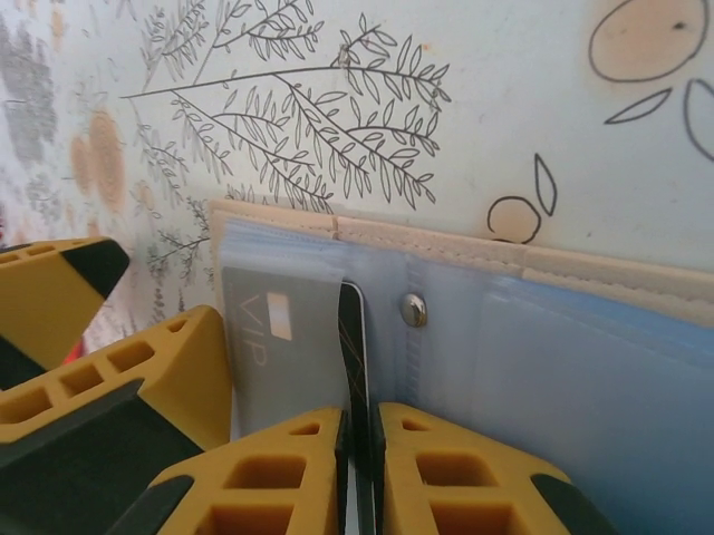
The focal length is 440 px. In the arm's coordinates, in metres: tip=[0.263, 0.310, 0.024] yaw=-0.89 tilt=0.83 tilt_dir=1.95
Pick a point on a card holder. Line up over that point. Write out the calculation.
Card holder: pixel (446, 249)
Where the gripper would land: (367, 422)
Offset right in the picture ~ 0.013 m
Offset up in the picture ~ 0.040 m
Picture right, in the arm's axes = (cos(yaw), sin(yaw)) = (cos(-0.89), sin(-0.89)) = (0.629, -0.777)
Picture up, in the arm's axes = (-sin(yaw), cos(yaw)) = (0.777, 0.629)
Move = offset right * picture right + offset up * picture up = 0.013 * (0.629, -0.777) + 0.040 * (0.777, 0.629) = (0.039, 0.015) m
Target = tip + move = (0.263, 0.310) + (0.039, 0.015) = (0.302, 0.325) m
Distance to move = sqrt(0.039**2 + 0.015**2) = 0.042 m
Lined up before moving (within 0.02 m)? 0.042 >= 0.02, so no
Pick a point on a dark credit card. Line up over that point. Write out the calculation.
Dark credit card: pixel (354, 336)
Where the gripper would land: (367, 422)
Offset right in the picture ~ -0.006 m
Offset up in the picture ~ 0.019 m
Picture right, in the arm's axes = (cos(yaw), sin(yaw)) = (cos(-0.89), sin(-0.89)) = (0.629, -0.777)
Picture up, in the arm's axes = (-sin(yaw), cos(yaw)) = (0.777, 0.629)
Move = offset right * picture right + offset up * picture up = -0.006 * (0.629, -0.777) + 0.019 * (0.777, 0.629) = (0.011, 0.017) m
Target = tip + move = (0.263, 0.310) + (0.011, 0.017) = (0.274, 0.327) m
Distance to move = sqrt(0.011**2 + 0.017**2) = 0.02025 m
Lined up before moving (within 0.02 m)? 0.02025 >= 0.02, so no
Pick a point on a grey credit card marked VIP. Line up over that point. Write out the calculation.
Grey credit card marked VIP: pixel (280, 347)
Where the gripper would land: (367, 422)
Offset right in the picture ~ -0.031 m
Offset up in the picture ~ 0.008 m
Picture right, in the arm's axes = (cos(yaw), sin(yaw)) = (cos(-0.89), sin(-0.89)) = (0.629, -0.777)
Picture up, in the arm's axes = (-sin(yaw), cos(yaw)) = (0.777, 0.629)
Move = offset right * picture right + offset up * picture up = -0.031 * (0.629, -0.777) + 0.008 * (0.777, 0.629) = (-0.013, 0.029) m
Target = tip + move = (0.263, 0.310) + (-0.013, 0.029) = (0.250, 0.339) m
Distance to move = sqrt((-0.013)**2 + 0.029**2) = 0.032 m
Lined up before moving (within 0.02 m)? 0.032 >= 0.02, so no
